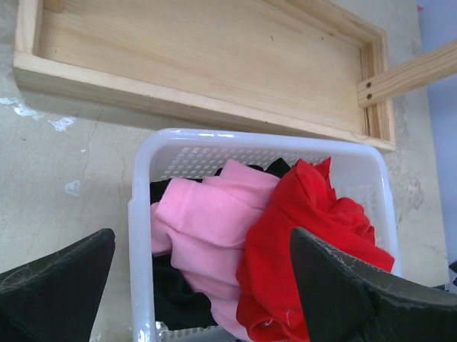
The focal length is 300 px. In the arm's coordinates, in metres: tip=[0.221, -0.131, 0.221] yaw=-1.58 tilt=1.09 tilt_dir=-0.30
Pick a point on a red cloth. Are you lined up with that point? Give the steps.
Red cloth: pixel (304, 201)
Spot straight below the gripper: (144, 236)
Gap right in the image ≈ 0.105 m
Gap up in the image ≈ 0.027 m
Image right, in the arm's axes = (cos(yaw), sin(yaw)) = (cos(-1.58), sin(-1.58)) = (-0.009, -1.000)
Image up, in the arm's axes = (-sin(yaw), cos(yaw)) = (1.000, -0.009)
Move = gap right * image right + gap up * image up = 0.105 * (-0.009, -1.000) + 0.027 * (1.000, -0.009) = (0.026, -0.105) m
Goal = tip + move = (0.221, -0.131) + (0.026, -0.105) = (0.247, -0.236) m
Length of the move = sqrt(0.026^2 + (-0.105)^2) = 0.108 m
Lined up (within 0.02 m)? 0.108 >= 0.02, so no
